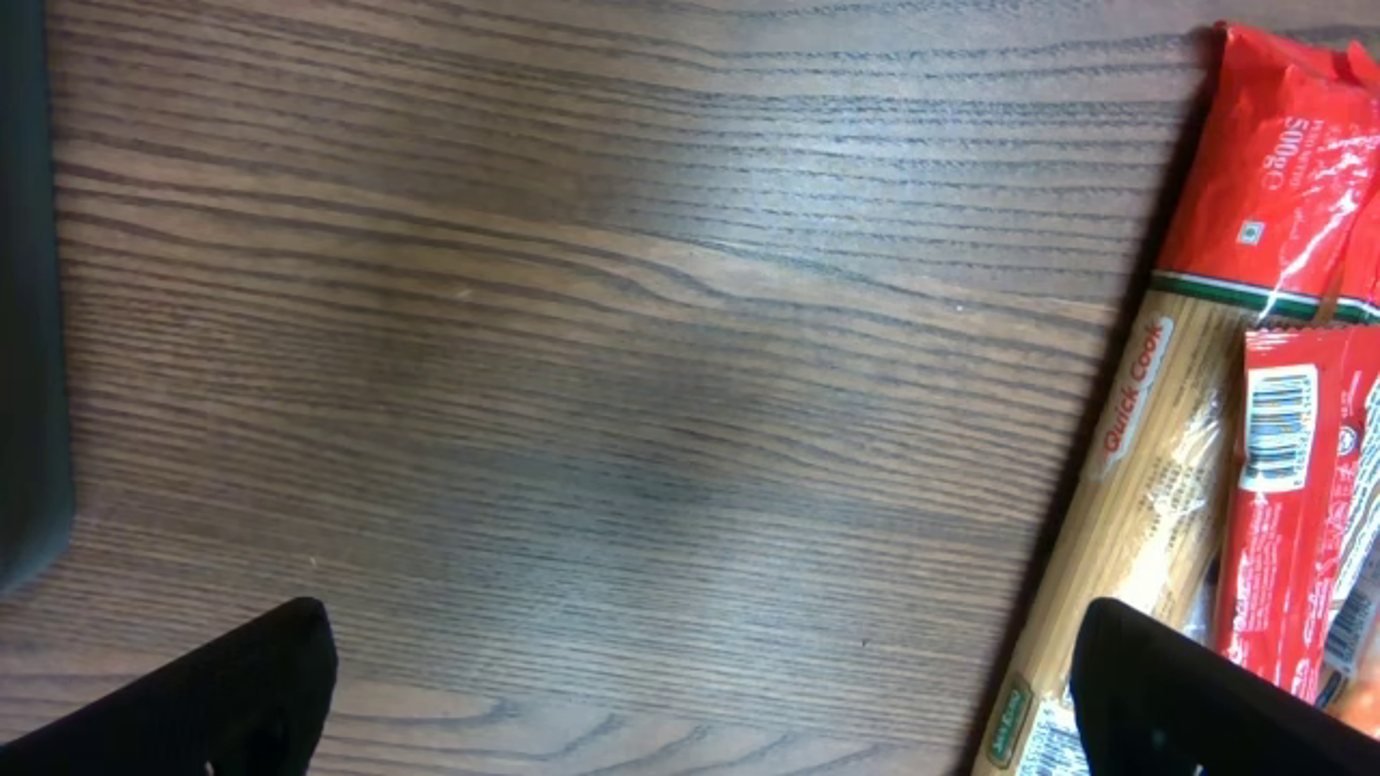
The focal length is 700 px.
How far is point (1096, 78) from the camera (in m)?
0.19
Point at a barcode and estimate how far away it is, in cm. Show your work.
Position in the image: (1281, 389)
Edge pixels: (1275, 490), (1284, 368)
Span in pixels = √((1284 - 1275)² + (490 - 368)²) = 122 px
Actual span ≈ 3.2 cm
Distance = focal length × actual span / span in pixels = 700 × 3.2 / 122 = 18.4 cm
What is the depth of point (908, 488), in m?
0.22
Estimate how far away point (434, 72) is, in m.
0.19
